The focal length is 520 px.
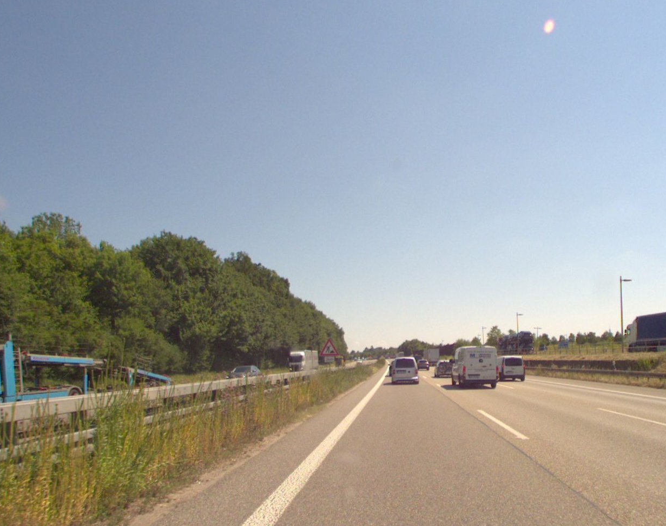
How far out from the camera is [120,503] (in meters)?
5.56

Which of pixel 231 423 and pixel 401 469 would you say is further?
pixel 231 423

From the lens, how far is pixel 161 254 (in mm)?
72951

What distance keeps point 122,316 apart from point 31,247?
9.37 m

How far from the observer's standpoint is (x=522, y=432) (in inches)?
403

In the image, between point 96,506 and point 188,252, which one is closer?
point 96,506

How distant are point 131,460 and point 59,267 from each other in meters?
49.3

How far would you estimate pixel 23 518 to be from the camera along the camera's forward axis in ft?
14.5

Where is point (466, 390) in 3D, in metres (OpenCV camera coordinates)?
(6.70, 6.25, 24.90)

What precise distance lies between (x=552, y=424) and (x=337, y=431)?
5098mm

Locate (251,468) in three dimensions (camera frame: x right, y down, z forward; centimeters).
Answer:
(-118, 296, 744)

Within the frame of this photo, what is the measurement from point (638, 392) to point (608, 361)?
59.6ft

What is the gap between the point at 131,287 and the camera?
5895cm

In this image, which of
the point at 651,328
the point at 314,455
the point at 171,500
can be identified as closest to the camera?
the point at 171,500

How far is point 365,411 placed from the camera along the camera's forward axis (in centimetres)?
1600

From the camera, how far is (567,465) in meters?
6.90

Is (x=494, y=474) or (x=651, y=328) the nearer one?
(x=494, y=474)

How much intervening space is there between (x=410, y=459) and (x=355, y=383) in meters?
25.4

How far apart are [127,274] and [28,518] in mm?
57185

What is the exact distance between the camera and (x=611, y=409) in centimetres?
1435

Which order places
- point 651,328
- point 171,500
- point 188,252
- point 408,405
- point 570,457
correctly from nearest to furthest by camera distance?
point 171,500 < point 570,457 < point 408,405 < point 651,328 < point 188,252

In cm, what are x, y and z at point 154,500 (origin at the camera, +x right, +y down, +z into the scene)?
(-200, 265, 582)

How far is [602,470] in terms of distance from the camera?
647 centimetres
